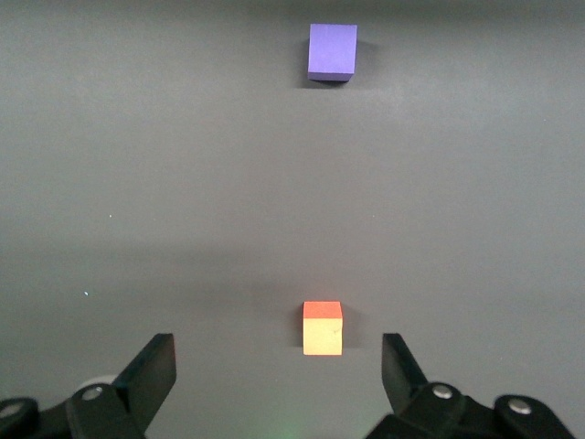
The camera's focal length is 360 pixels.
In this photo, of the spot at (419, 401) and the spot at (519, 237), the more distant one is the spot at (519, 237).
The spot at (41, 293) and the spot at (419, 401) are seventy-one centimetres apart.
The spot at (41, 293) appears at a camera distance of sixty-two centimetres.
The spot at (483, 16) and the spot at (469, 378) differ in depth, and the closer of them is the spot at (483, 16).
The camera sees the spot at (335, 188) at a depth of fifty-five centimetres.
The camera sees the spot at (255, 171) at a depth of fifty-five centimetres.
